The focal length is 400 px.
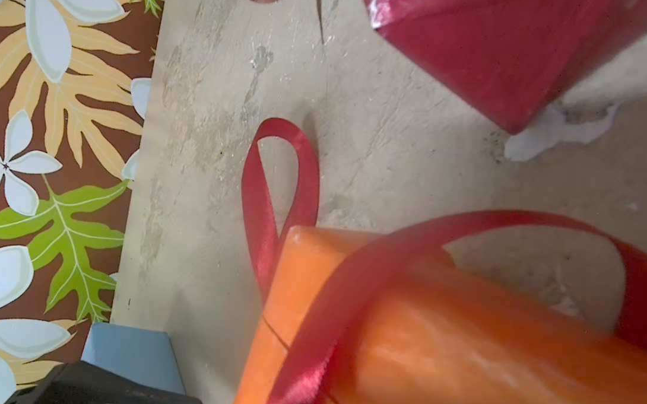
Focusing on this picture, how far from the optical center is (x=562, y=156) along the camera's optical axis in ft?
0.503

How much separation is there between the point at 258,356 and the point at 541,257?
0.097 meters

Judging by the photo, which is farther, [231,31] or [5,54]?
[5,54]

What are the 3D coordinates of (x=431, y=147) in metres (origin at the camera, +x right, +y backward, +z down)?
(0.043, -0.190, -0.020)

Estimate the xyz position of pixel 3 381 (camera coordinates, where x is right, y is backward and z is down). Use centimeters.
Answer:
(-49.2, -50.0, 25.6)

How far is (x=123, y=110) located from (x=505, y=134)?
2.052 feet

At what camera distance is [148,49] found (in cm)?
66.5

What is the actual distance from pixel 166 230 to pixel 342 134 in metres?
0.277

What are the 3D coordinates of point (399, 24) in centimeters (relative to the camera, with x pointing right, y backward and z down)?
(1.8, -11.8, -4.2)

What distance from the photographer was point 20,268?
0.523m

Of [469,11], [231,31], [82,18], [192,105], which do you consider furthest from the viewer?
[82,18]

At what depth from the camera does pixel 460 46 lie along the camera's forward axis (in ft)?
0.412

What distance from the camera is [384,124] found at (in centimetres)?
21.3

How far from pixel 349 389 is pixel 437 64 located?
0.290ft

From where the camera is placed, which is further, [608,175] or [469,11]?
[608,175]

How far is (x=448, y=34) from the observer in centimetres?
12.2

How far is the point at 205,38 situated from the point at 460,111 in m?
0.344

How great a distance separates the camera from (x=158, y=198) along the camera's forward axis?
476mm

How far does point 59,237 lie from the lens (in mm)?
562

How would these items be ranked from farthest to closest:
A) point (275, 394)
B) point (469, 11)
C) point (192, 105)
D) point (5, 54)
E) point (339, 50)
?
point (5, 54)
point (192, 105)
point (339, 50)
point (469, 11)
point (275, 394)

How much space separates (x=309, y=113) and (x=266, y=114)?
54 millimetres

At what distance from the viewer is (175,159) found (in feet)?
1.462

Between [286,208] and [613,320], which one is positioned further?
[286,208]
